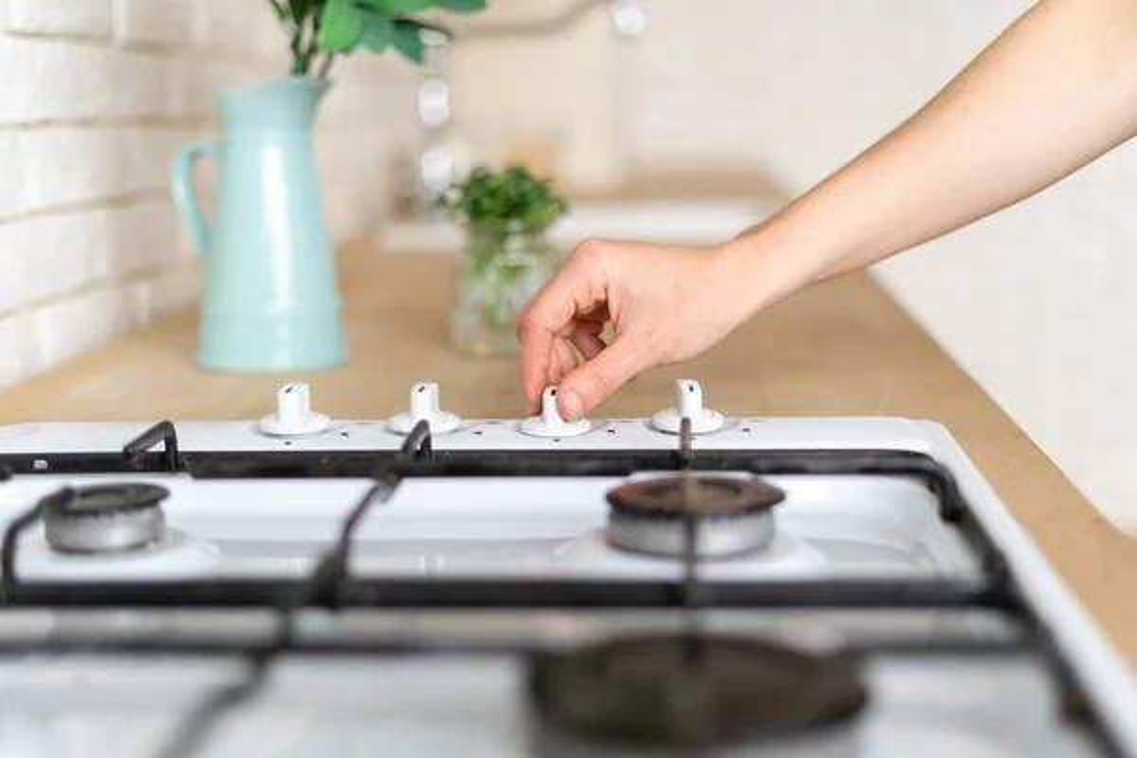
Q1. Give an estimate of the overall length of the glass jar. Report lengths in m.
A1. It's 0.10 m long.

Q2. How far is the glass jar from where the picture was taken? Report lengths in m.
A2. I'd estimate 1.61 m.

